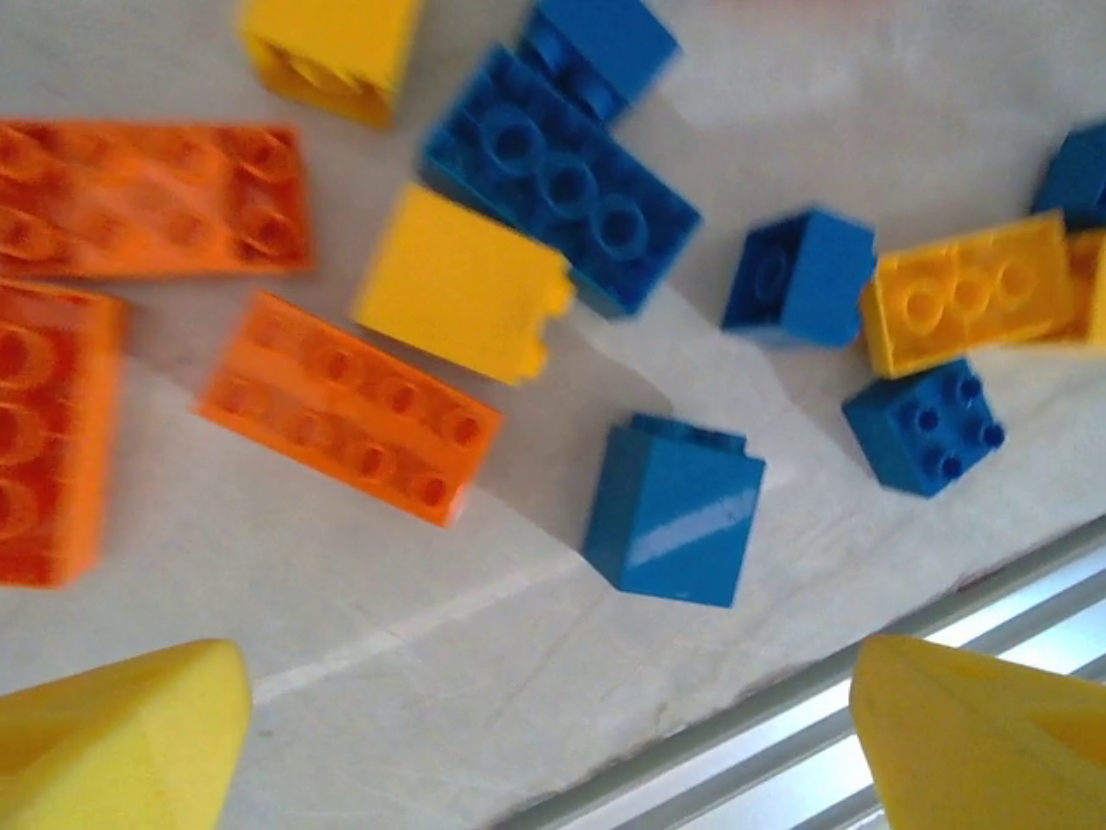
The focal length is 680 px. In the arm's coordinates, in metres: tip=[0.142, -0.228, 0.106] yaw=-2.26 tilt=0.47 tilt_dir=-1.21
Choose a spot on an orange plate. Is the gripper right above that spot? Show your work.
Orange plate: pixel (351, 407)
Going straight down, the gripper lands at: (460, 531)
Error right in the picture ≈ -0.027 m
Error up in the picture ≈ 0.035 m
Picture right, in the arm's axes = (cos(yaw), sin(yaw)) = (cos(-2.26), sin(-2.26)) = (-0.636, -0.772)
Picture up, in the arm's axes = (-sin(yaw), cos(yaw)) = (0.772, -0.636)
Move = error right * picture right + error up * picture up = -0.027 * (-0.636, -0.772) + 0.035 * (0.772, -0.636) = (0.044, -0.001) m
Goal = tip + move = (0.142, -0.228) + (0.044, -0.001) = (0.186, -0.229) m
Distance to move = sqrt(0.044^2 + (-0.001)^2) = 0.044 m
Lined up (within 0.02 m)? 0.044 >= 0.02, so no
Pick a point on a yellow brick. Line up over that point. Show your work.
Yellow brick: pixel (458, 282)
Going straight down, the gripper lands at: (460, 531)
Error right in the picture ≈ -0.003 m
Error up in the picture ≈ 0.062 m
Picture right, in the arm's axes = (cos(yaw), sin(yaw)) = (cos(-2.26), sin(-2.26)) = (-0.636, -0.772)
Picture up, in the arm's axes = (-sin(yaw), cos(yaw)) = (0.772, -0.636)
Move = error right * picture right + error up * picture up = -0.003 * (-0.636, -0.772) + 0.062 * (0.772, -0.636) = (0.050, -0.037) m
Goal = tip + move = (0.142, -0.228) + (0.050, -0.037) = (0.192, -0.265) m
Distance to move = sqrt(0.050^2 + (-0.037)^2) = 0.062 m
Lined up to begin with (within 0.02 m)? 0.062 >= 0.02, so no
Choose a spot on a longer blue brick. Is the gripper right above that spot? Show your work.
Longer blue brick: pixel (562, 184)
Going straight down, the gripper lands at: (460, 531)
Error right in the picture ≈ 0.023 m
Error up in the picture ≈ 0.087 m
Picture right, in the arm's axes = (cos(yaw), sin(yaw)) = (cos(-2.26), sin(-2.26)) = (-0.636, -0.772)
Picture up, in the arm's axes = (-sin(yaw), cos(yaw)) = (0.772, -0.636)
Move = error right * picture right + error up * picture up = 0.023 * (-0.636, -0.772) + 0.087 * (0.772, -0.636) = (0.053, -0.073) m
Goal = tip + move = (0.142, -0.228) + (0.053, -0.073) = (0.195, -0.301) m
Distance to move = sqrt(0.053^2 + (-0.073)^2) = 0.090 m
Lined up (within 0.02 m)? 0.090 >= 0.02, so no
